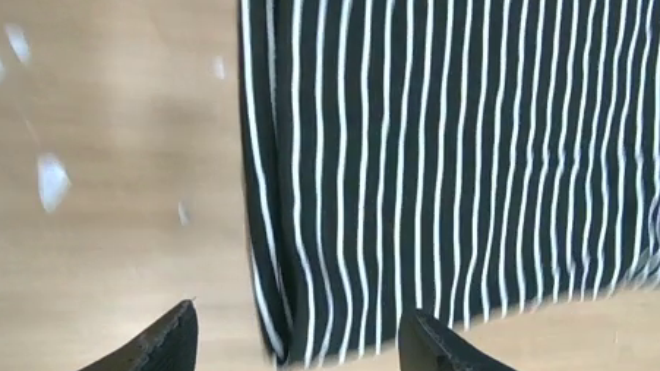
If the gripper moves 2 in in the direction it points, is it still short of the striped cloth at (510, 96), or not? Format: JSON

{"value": true}

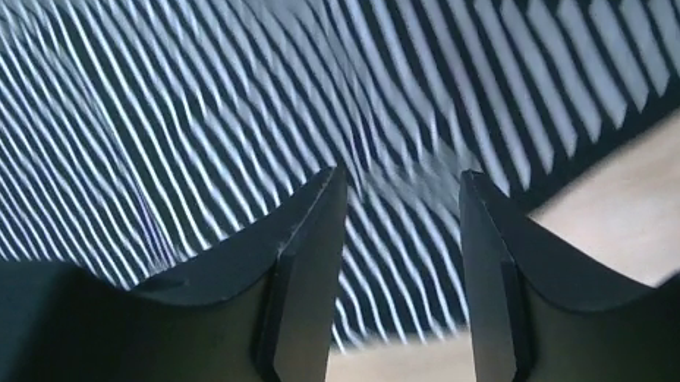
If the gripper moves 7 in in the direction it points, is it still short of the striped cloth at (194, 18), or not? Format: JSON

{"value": false}

